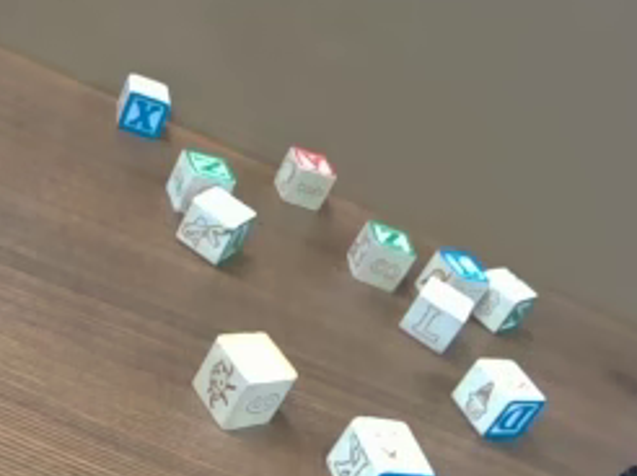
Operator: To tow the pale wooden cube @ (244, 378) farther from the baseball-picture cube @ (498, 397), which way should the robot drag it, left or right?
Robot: left
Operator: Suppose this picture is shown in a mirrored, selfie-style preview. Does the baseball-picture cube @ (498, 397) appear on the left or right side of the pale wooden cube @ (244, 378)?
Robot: left
